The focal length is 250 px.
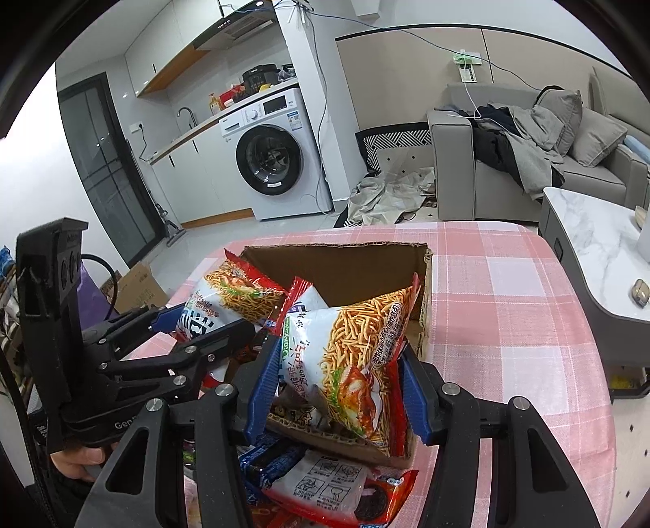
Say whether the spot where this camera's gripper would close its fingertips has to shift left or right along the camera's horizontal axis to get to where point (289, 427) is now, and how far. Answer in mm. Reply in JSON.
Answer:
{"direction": "left", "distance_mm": 30}

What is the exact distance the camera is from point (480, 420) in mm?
62

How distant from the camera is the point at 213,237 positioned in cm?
217.7

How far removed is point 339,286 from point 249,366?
0.206 m

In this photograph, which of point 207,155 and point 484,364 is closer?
point 484,364

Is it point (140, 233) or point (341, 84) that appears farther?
point (140, 233)

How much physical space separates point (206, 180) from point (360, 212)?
1.523 m

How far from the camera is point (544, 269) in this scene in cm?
29.9

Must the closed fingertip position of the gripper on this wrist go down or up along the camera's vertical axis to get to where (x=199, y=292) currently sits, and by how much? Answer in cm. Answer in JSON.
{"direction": "up", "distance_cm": 2.9}

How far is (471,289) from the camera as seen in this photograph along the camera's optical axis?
1.047 ft

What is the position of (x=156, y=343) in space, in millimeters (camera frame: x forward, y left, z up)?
(391, 355, -124)

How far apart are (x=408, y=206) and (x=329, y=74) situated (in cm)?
110.4

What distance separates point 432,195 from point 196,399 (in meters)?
1.761

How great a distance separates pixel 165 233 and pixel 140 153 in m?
1.078

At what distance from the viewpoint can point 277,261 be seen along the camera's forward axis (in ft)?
0.974

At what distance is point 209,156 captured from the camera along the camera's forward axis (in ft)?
5.986

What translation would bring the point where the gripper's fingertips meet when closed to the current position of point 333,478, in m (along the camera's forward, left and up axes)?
(0.008, 0.003, -0.103)

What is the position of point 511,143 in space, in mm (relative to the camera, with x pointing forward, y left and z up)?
(882, -873, 688)

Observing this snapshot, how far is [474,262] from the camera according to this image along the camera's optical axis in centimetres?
35.5

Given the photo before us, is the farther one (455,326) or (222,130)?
(222,130)

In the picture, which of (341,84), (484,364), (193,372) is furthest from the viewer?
(341,84)

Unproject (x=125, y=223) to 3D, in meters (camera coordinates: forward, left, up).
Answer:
(2.019, 2.381, 0.650)

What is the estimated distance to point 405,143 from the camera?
1737 mm

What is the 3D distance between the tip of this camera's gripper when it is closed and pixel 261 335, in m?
0.051

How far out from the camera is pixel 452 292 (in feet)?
1.069

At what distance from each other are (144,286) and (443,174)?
6.399ft

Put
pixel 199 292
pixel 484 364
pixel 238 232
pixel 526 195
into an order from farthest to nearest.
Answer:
pixel 238 232
pixel 526 195
pixel 484 364
pixel 199 292
